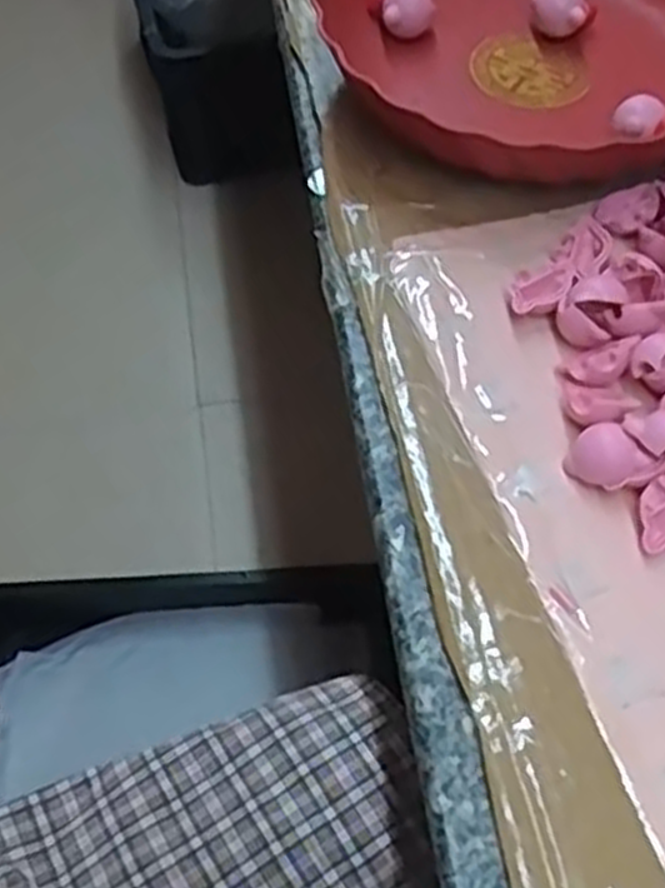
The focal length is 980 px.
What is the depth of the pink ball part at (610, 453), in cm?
41.4
